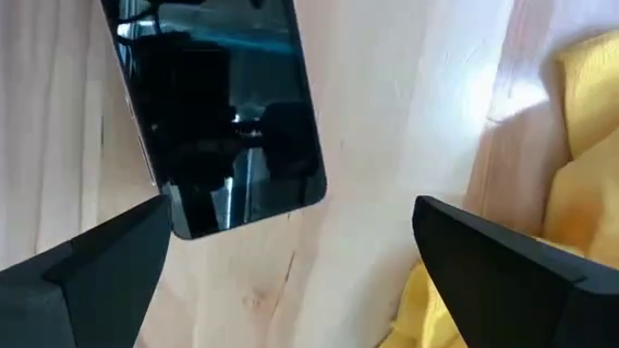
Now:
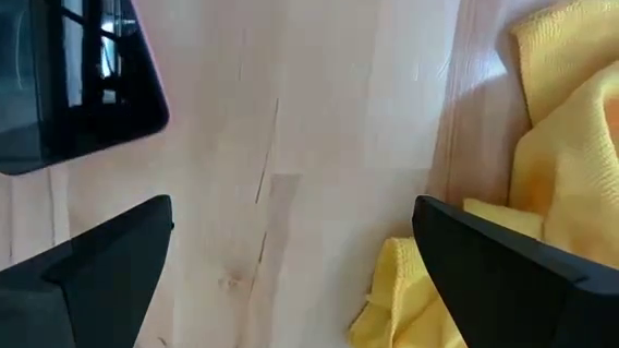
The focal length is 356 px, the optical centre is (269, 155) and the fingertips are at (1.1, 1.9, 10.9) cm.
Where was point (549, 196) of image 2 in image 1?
[590, 233]
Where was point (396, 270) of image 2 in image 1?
[427, 299]
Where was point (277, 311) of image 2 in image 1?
[299, 333]
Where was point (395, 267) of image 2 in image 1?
[426, 297]
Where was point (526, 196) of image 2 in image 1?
[560, 229]
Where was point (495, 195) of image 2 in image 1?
[528, 226]
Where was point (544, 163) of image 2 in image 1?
[585, 197]
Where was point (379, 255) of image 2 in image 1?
[407, 282]
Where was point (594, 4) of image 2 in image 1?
out of view
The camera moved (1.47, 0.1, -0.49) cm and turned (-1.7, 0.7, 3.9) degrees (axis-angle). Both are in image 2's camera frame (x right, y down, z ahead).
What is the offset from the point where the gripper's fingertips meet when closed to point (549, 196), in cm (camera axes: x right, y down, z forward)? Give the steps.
Same point in image 1: (590, 233)
Lens distortion: small
With the camera's turn undone = (590, 233) rotated by (1.7, -0.7, -3.9) degrees = (585, 200)
Shift in x = 585 - 549 = 36 px
Pixels from centre = 585 - 269 = 316 px
Depth = (focal length · move right - pixels from centre · move ahead) / shift = (356 · 1.47 - 316 · (-0.49)) / 36 = (523.32 - (-154.84)) / 36 = 678.16 / 36 = 18.8 cm
Right of the camera ≈ 15.0 cm
Down from the camera ≈ 2.2 cm
Offset = (right, down, depth) - fingertips = (15.0, 2.2, 18.8) - (1.1, 1.9, 10.9) = (13.9, 0.3, 7.9) cm
Between the fingers? no
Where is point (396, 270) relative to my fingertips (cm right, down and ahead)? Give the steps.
Same point in image 1: (427, 299)
Lens distortion: small
With the camera's turn undone = (427, 299) rotated by (1.7, -0.7, -3.9) degrees = (429, 275)
Shift in x = 429 - 396 = 33 px
Pixels from centre = 429 - 269 = 160 px
Depth = (focal length · move right - pixels from centre · move ahead) / shift = (356 · 1.47 - 160 · (-0.49)) / 33 = (523.32 - (-78.4)) / 33 = 601.72 / 33 = 18.2 cm
Right of the camera = (x - centre x) · depth / focal length = (396 - 269) · 18.2 / 356 = 6.5 cm
Down from the camera = (y - centre y) · depth / focal length = (270 - 155) · 18.2 / 356 = 5.9 cm
Offset = (right, down, depth) - fingertips = (6.5, 5.9, 18.2) - (1.1, 1.9, 10.9) = (5.4, 4.0, 7.3) cm
Between the fingers? no
